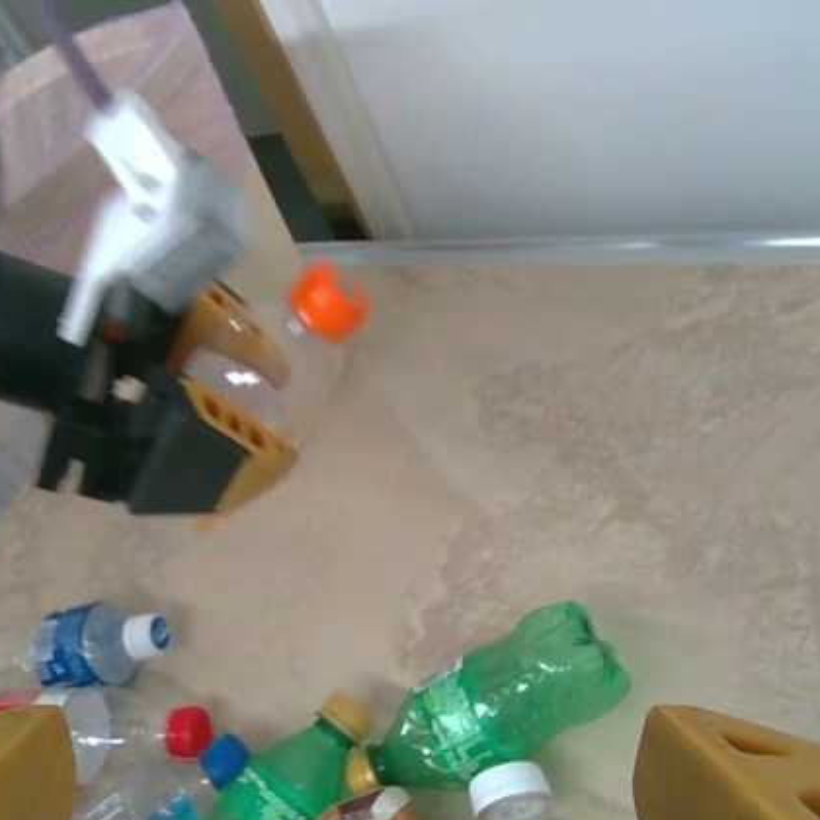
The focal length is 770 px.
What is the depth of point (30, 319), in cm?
28.4
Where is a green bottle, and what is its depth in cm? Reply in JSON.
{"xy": [545, 678], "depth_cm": 38.9}
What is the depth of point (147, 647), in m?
0.54
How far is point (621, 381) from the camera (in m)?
0.56
